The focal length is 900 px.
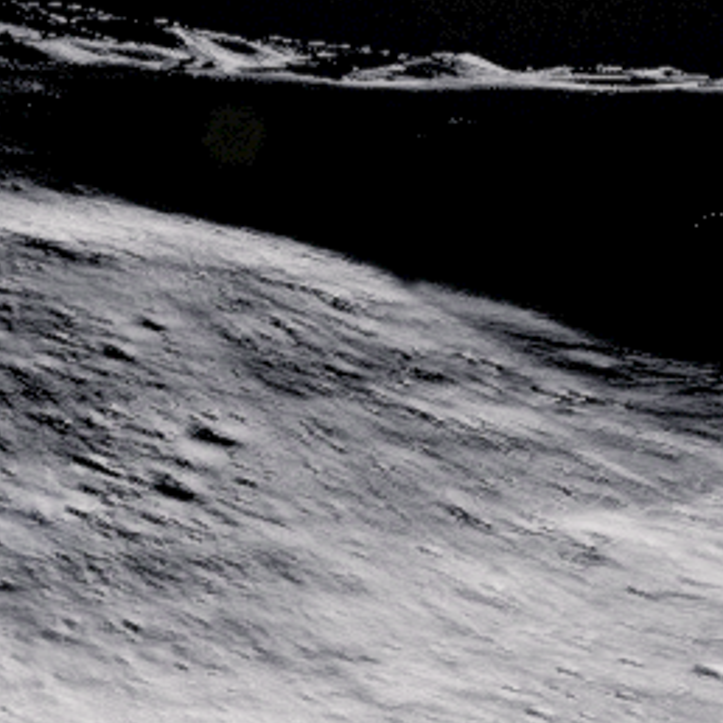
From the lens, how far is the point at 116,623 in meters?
15.1

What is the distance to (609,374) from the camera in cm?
3393

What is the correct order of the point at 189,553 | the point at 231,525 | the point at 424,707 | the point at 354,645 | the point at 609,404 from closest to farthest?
the point at 424,707 → the point at 354,645 → the point at 189,553 → the point at 231,525 → the point at 609,404

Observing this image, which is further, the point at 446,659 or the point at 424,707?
the point at 446,659

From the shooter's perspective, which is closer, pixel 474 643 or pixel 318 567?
pixel 474 643

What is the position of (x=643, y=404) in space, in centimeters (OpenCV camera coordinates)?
(844, 126, 3150)

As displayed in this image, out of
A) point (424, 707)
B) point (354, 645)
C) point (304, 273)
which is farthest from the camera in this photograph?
point (304, 273)

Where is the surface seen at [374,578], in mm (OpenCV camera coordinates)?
(70, 4261, 18620)

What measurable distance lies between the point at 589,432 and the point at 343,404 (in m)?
7.35

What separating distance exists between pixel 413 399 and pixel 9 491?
1356 centimetres

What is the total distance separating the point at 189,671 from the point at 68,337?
15.4 metres

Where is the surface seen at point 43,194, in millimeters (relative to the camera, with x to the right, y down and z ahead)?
(-18199, -9557, 48419)

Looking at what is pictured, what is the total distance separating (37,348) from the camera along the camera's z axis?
85.0 feet

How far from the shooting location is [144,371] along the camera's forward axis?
2600cm

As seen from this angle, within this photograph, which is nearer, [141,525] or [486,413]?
[141,525]

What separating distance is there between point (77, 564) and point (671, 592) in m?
11.9

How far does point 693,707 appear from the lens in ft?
50.9

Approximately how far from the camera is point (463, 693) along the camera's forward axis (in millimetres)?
15102

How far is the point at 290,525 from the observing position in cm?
1996

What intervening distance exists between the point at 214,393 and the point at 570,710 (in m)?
13.5

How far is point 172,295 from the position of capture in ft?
107

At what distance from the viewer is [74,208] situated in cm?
4622

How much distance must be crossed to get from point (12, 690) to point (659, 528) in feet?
51.7
